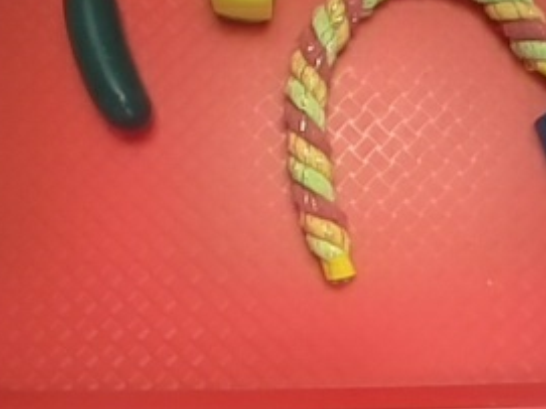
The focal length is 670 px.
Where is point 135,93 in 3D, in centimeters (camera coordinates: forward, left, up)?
(28.4, 5.6, 4.5)

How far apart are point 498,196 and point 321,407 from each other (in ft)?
0.379

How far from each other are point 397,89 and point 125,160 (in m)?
0.119

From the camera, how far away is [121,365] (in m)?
0.278

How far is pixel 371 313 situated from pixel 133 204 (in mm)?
109

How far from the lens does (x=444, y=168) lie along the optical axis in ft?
0.915

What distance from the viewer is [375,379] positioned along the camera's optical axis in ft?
0.878

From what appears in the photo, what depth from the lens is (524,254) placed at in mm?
270

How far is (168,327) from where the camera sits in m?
0.278

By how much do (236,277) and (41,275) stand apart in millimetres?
82

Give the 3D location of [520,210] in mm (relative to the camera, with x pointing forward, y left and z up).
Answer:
(273, -104, -2)

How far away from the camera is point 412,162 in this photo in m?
0.280

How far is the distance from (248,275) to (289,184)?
41 millimetres

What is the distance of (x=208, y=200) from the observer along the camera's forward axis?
285mm

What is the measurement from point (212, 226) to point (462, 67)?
127 millimetres

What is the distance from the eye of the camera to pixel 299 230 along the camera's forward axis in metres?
0.279

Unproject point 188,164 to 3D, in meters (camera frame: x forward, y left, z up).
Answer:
(0.288, 0.036, 0.017)

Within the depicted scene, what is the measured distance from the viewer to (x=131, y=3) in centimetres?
30.3
